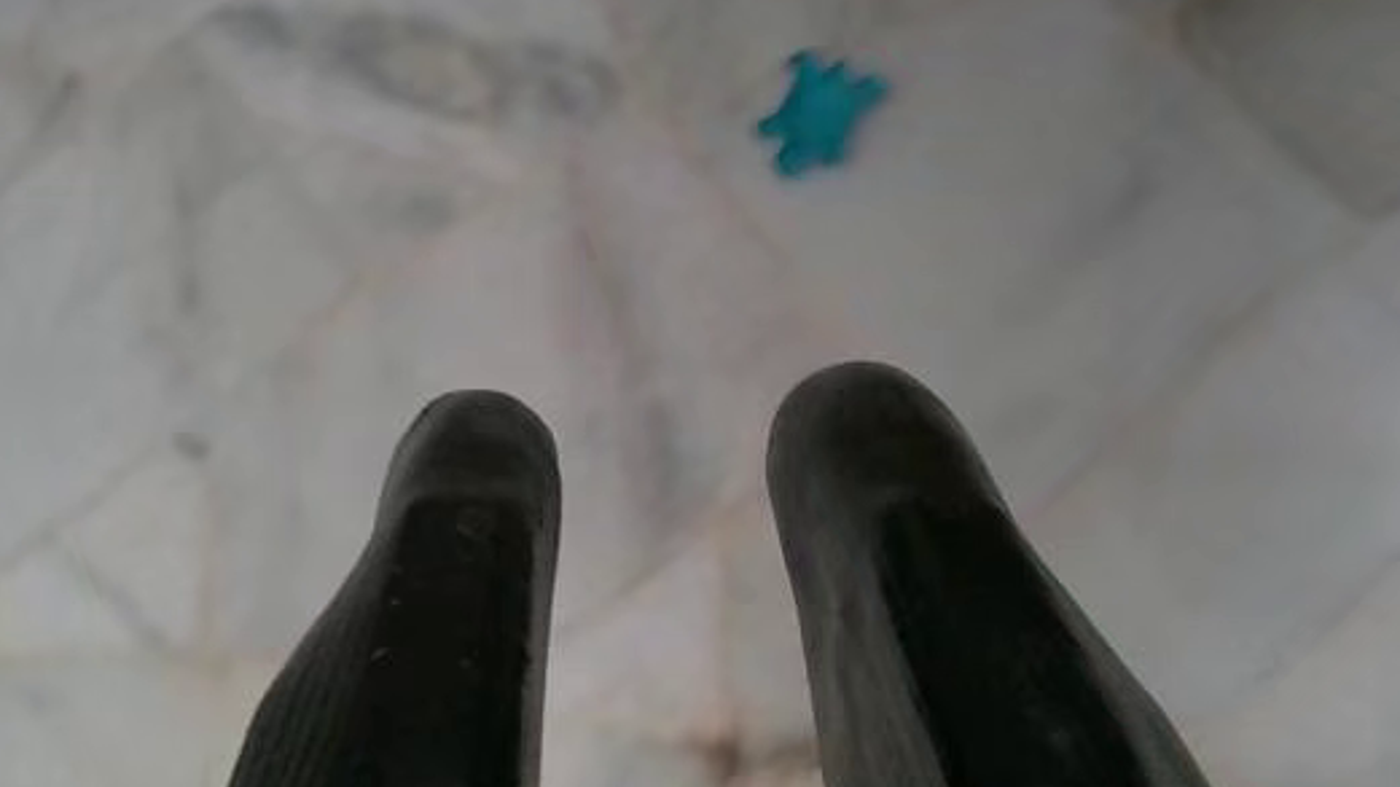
(1) Looking at the picture, what's the actual width of the blue scrap at (823, 108)? Give it in centimeters. Number only.
Solution: 6.2
